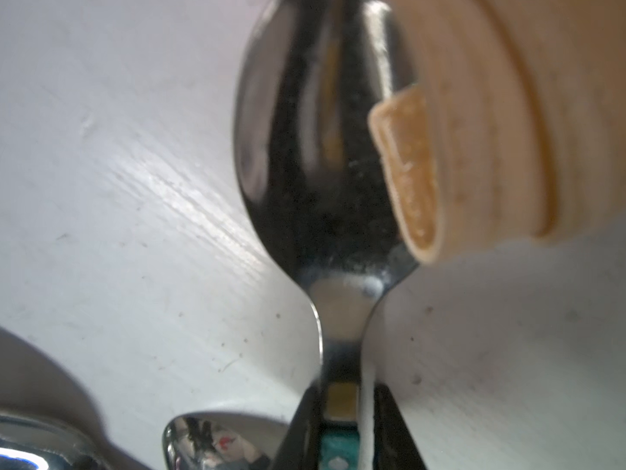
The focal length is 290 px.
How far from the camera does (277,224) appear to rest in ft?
0.22

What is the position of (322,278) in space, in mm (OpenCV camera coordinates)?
(3, 10, 71)

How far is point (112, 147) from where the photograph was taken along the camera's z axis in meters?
0.07

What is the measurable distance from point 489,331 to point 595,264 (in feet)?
0.10

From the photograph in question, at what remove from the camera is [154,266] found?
0.254ft

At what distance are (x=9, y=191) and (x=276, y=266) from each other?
6.2 cm

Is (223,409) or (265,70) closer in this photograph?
(265,70)

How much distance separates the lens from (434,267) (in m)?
0.07

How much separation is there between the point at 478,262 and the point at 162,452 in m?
0.12

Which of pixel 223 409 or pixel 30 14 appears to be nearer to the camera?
pixel 30 14

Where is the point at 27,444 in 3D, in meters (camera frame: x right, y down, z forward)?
(-0.090, 0.062, 0.100)

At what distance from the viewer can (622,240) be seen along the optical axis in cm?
6.4

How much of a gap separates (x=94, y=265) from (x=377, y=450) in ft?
0.27

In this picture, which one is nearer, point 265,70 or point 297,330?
point 265,70

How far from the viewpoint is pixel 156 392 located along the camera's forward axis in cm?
9.4

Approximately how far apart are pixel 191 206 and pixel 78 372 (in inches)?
2.54

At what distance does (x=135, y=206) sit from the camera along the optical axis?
72mm

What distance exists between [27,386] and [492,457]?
0.15m

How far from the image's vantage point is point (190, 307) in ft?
0.27

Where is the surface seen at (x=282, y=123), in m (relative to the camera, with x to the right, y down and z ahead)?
(-0.006, -0.022, 0.061)

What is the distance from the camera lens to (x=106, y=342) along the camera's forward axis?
8.8 cm
